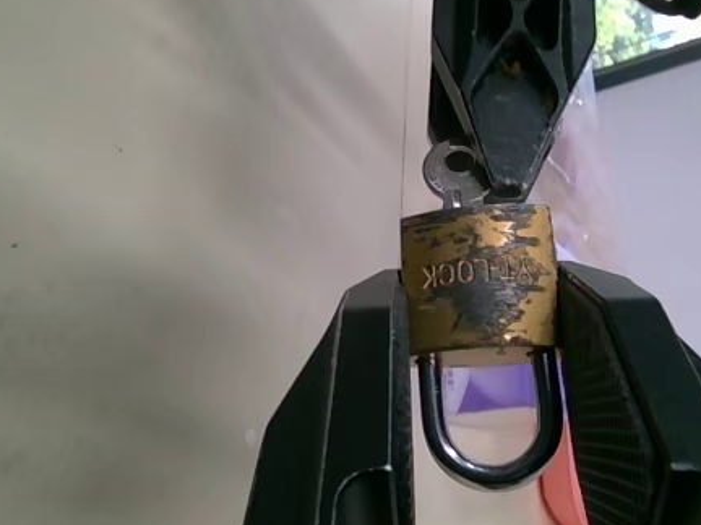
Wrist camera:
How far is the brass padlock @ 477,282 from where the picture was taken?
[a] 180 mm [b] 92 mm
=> b
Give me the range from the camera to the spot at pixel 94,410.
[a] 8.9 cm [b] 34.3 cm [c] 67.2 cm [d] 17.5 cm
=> d
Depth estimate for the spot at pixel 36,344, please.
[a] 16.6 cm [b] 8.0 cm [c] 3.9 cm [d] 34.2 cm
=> a
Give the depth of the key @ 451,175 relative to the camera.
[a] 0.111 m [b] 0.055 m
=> a
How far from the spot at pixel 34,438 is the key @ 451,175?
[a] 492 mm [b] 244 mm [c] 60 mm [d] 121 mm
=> d
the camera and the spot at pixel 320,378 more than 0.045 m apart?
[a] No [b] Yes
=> b
